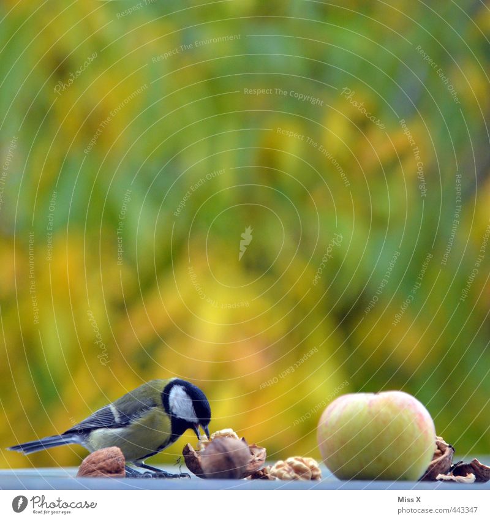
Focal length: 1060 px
> Depth estimate for the great tit bird located at (138, 424), please.
A. 40 inches
B. 27 inches
C. 18 inches
B
> So how far away from us is the apple located at (376, 437) in this picture?
A. 26 inches
B. 5 inches
C. 15 inches
D. 8 inches
A
> How far from the camera would you say the spot at (392, 439) is?
A. 14 inches
B. 26 inches
B
> How much is the distance from the whole walnut located at (225, 458) to the great tit bird located at (138, 424)?
A. 3 inches
B. 6 inches
C. 26 inches
D. 12 inches
A
> Distance of the whole walnut located at (225, 458) from the lens?
A. 26 inches
B. 57 inches
C. 12 inches
D. 125 inches
A
> what depth is the spot at (144, 423) at
A. 129 inches
B. 59 inches
C. 27 inches
D. 13 inches
C
> how about the spot at (125, 425), is it farther than 20 inches from the camera
A. Yes
B. No
A
